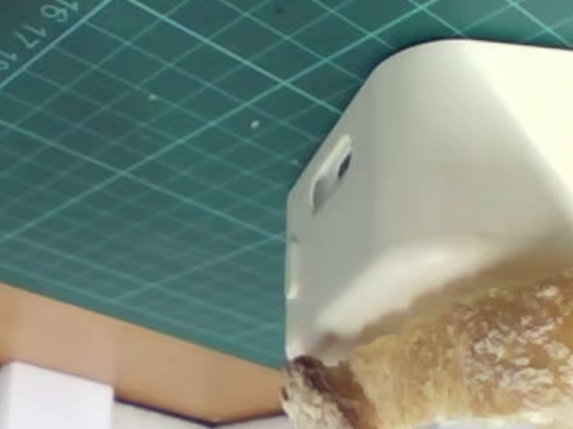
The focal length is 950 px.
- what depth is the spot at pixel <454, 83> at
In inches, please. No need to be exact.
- ~10 in
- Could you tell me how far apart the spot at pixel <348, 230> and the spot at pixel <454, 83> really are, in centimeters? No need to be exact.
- ~5 cm
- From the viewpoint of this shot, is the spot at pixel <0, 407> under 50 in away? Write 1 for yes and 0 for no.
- 1
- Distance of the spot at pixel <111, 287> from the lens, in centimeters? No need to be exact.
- ~42 cm
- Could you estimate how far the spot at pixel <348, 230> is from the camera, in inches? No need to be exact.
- ~11 in
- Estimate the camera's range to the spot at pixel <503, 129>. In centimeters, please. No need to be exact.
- ~25 cm
